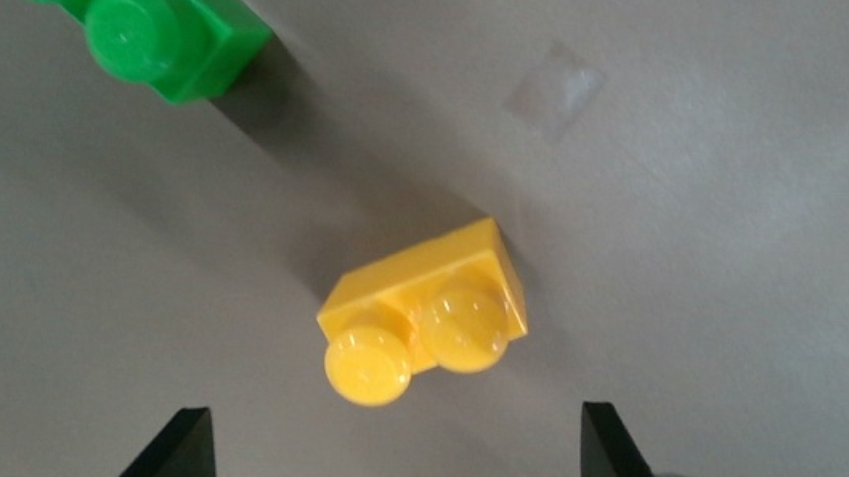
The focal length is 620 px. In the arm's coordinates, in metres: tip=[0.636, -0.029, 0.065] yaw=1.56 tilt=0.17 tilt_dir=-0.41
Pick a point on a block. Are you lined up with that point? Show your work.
Block: pixel (440, 302)
Spot straight below the gripper: (412, 361)
Error right in the image ≈ 0.008 m
Error up in the image ≈ 0.018 m
Image right, in the arm's axes = (cos(yaw), sin(yaw)) = (cos(1.56), sin(1.56)) = (0.011, 1.000)
Image up, in the arm's axes = (-sin(yaw), cos(yaw)) = (-1.000, 0.011)
Move = error right * image right + error up * image up = 0.008 * (0.011, 1.000) + 0.018 * (-1.000, 0.011) = (-0.018, 0.008) m
Goal = tip + move = (0.636, -0.029) + (-0.018, 0.008) = (0.618, -0.021) m
Distance to move = sqrt((-0.018)^2 + 0.008^2) = 0.01970 m
Lined up (within 0.02 m)? 0.01970 < 0.02, so yes
